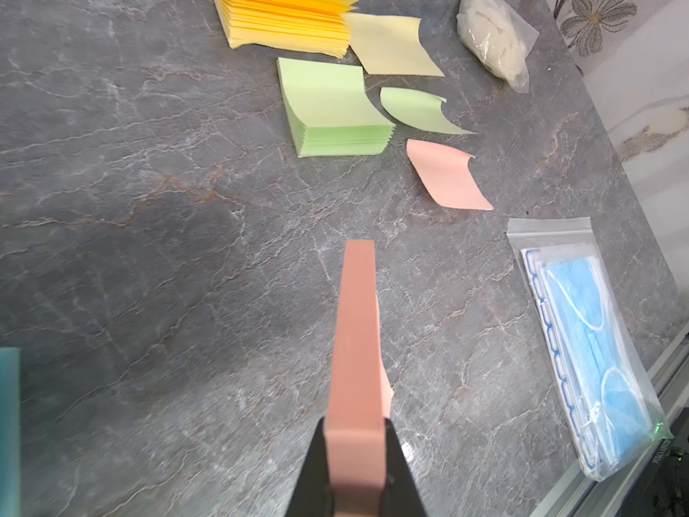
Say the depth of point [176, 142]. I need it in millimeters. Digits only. 217
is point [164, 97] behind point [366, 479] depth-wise yes
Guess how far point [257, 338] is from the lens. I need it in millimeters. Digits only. 211
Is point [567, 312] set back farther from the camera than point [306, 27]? yes
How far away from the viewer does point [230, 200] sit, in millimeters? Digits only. 223
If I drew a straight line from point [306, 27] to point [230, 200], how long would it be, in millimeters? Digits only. 154
